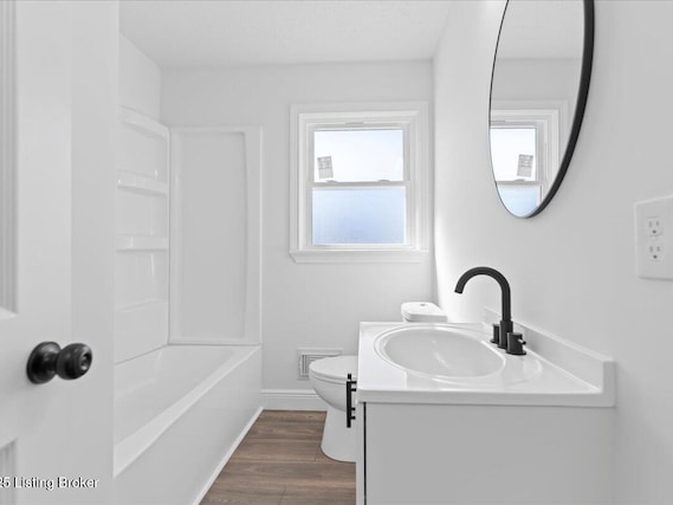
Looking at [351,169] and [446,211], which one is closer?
[446,211]

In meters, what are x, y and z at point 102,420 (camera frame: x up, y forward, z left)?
(-0.30, 0.75, 0.42)

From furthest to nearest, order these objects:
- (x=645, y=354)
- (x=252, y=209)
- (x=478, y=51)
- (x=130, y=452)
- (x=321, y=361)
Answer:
(x=252, y=209) → (x=321, y=361) → (x=478, y=51) → (x=130, y=452) → (x=645, y=354)

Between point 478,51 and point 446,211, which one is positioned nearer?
point 478,51

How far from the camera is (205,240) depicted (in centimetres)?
276

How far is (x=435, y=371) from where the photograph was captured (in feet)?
4.12

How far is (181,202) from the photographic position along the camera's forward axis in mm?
2767

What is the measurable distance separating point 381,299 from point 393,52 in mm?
1568

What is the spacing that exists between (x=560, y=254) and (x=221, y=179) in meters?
2.24

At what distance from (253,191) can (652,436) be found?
7.83 ft

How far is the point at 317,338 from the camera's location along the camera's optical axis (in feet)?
8.79

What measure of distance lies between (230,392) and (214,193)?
1311mm

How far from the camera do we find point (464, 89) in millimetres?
1886

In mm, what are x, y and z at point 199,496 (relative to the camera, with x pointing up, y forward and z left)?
(-1010, 1703, 568)

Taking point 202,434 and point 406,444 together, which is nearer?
point 406,444

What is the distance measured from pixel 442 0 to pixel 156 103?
1.89 meters

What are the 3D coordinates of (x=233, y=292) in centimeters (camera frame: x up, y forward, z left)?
(-27, 274, 69)

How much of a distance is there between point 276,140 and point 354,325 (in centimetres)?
133

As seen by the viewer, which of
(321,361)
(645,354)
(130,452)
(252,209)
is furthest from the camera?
(252,209)

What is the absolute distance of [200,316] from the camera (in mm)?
2762

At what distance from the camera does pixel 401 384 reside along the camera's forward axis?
0.84 meters

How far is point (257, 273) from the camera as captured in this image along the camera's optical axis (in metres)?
2.69

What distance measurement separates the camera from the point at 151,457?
1.36 m
